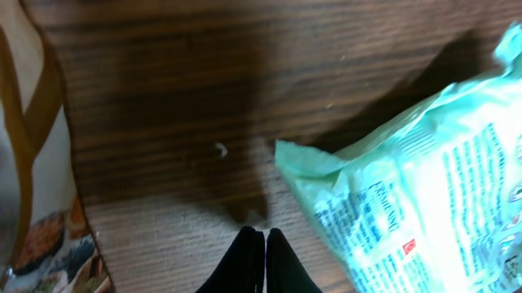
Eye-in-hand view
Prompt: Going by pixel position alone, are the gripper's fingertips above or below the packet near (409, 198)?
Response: Below

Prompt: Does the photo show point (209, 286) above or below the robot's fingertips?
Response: Below

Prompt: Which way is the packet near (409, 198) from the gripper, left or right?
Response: Right

